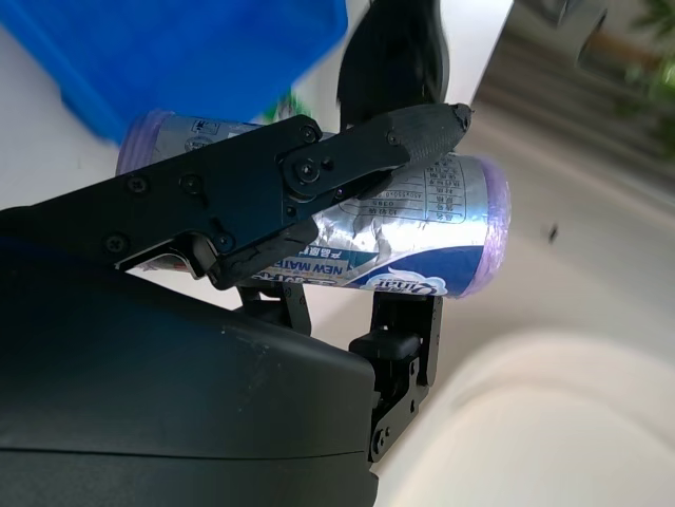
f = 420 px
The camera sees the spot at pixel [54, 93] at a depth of 230 millimeters.
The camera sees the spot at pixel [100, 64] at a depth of 247 millimeters.
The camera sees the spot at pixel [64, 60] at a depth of 210 millimeters.
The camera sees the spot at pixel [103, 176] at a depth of 281 millimeters.
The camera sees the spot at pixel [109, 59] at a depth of 249 millimeters.
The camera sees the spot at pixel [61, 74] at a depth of 210 millimeters.
